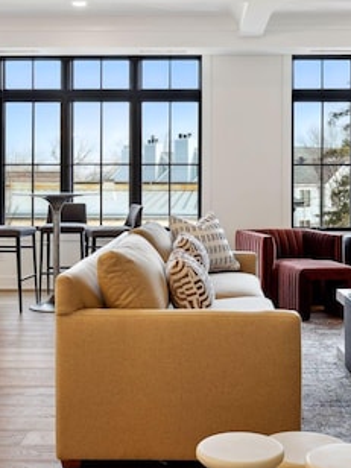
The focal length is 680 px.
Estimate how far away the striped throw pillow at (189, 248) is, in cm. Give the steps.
Edge pixels: (172, 242), (210, 263)
Real size ≈ 27.0 cm
Size in the image = √((210 − 172)² + (263 − 242)²) = 43 px
Distance = focal length × real size ÷ size in the image = 680 × 27.0 ÷ 43 = 427.0 cm
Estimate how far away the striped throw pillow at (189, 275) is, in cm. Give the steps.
Edge pixels: (180, 249), (180, 309)
Real size ≈ 28.0 cm
Size in the image = 309 − 249 = 60 px
Distance = focal length × real size ÷ size in the image = 680 × 28.0 ÷ 60 = 317.3 cm
